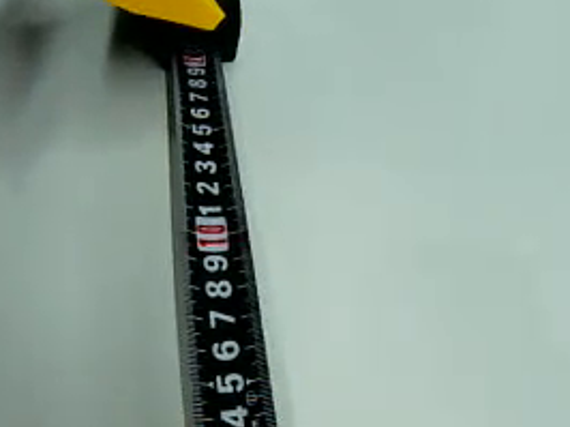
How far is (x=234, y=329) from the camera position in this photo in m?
0.124

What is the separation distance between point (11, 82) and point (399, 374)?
0.775 ft

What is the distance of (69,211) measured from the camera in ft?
0.542

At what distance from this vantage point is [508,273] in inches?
6.26

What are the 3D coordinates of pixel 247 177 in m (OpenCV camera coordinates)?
(-0.014, -0.014, 0.175)

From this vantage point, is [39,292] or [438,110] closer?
[39,292]

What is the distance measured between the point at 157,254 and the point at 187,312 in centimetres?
3.8

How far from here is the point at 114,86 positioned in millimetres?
203

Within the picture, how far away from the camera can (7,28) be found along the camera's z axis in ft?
0.793

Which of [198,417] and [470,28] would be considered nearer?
[198,417]

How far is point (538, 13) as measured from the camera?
0.267m

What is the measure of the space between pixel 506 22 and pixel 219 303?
0.257 m

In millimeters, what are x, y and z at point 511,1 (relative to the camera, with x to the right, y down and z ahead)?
(159, -158, 270)

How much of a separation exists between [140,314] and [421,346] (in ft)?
0.313

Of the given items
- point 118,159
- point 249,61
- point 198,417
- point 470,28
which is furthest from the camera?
point 470,28

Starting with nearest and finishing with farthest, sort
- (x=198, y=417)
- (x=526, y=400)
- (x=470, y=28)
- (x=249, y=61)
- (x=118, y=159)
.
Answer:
1. (x=198, y=417)
2. (x=526, y=400)
3. (x=118, y=159)
4. (x=249, y=61)
5. (x=470, y=28)

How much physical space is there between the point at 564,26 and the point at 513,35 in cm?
6.8

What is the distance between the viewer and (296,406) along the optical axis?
0.428 feet

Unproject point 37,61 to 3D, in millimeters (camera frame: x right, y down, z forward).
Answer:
(-134, -92, 218)

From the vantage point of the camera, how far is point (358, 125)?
0.630 ft

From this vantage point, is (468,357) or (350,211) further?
(350,211)

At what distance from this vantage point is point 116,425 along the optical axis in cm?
12.4

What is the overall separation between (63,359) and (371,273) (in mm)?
111
